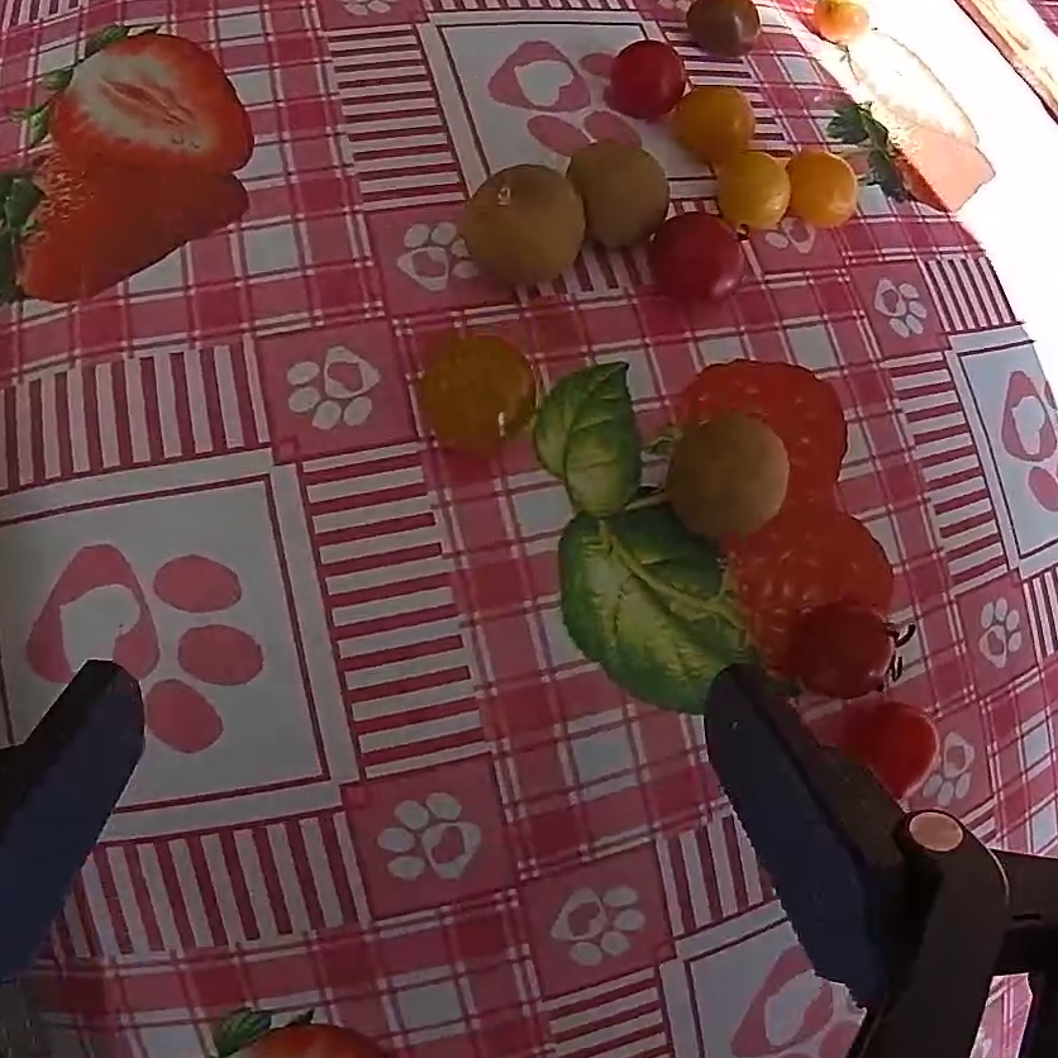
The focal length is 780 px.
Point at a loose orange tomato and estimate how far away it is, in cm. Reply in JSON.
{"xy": [477, 391], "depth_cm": 15.6}
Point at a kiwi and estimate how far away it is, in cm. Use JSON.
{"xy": [728, 473], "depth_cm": 14.5}
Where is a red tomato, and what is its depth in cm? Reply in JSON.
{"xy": [842, 651], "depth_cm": 14.2}
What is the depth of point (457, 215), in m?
0.177
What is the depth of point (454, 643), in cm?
14.9
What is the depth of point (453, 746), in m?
0.143
